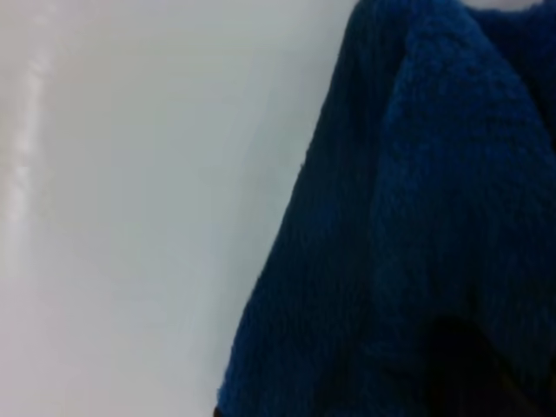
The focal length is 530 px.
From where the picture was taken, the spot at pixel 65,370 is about 15.2 centimeters away.
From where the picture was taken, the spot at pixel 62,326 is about 15.1 centimeters away.
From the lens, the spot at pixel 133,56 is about 13.5 centimeters away.
